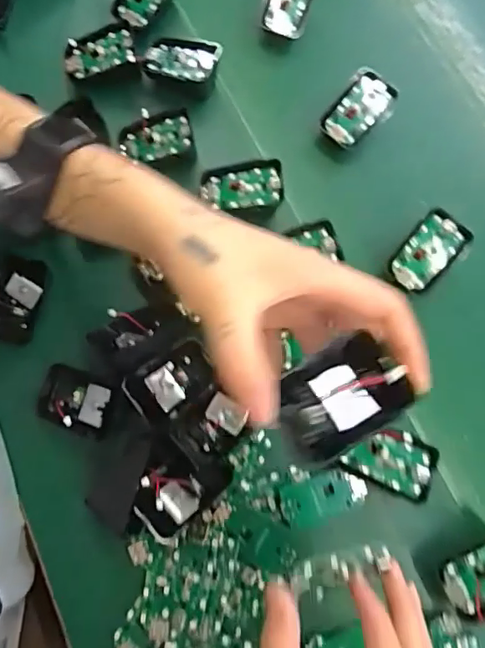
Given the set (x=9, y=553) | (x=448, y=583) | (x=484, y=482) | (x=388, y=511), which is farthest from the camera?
(x=484, y=482)

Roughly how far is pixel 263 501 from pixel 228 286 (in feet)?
0.730

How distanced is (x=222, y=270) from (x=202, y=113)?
296 mm

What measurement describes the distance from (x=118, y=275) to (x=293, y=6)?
1.041 ft

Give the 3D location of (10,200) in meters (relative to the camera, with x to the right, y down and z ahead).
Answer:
(-0.118, -0.063, 0.246)

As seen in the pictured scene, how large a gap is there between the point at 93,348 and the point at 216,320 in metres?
0.210

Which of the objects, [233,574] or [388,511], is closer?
[233,574]

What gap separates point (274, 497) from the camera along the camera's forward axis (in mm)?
402

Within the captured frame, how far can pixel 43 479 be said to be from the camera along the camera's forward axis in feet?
1.313

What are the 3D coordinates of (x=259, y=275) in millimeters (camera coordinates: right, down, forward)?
(8, -24, 246)

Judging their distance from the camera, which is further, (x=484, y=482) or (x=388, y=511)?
(x=484, y=482)

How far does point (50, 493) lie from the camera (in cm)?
40.0

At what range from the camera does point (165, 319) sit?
410 millimetres

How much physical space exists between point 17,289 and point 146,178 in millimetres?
188

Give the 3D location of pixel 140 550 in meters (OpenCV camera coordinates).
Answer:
(-0.076, 0.163, 0.387)

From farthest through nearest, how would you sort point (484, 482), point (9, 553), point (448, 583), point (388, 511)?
point (484, 482)
point (388, 511)
point (448, 583)
point (9, 553)

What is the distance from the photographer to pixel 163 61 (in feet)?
1.439

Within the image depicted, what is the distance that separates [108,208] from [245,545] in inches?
10.44

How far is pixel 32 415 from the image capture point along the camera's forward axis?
15.77 inches

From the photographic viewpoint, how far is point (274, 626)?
0.876ft

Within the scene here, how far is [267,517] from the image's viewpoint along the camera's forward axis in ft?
1.304

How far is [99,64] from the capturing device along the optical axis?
1.431 ft

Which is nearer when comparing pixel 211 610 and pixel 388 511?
pixel 211 610
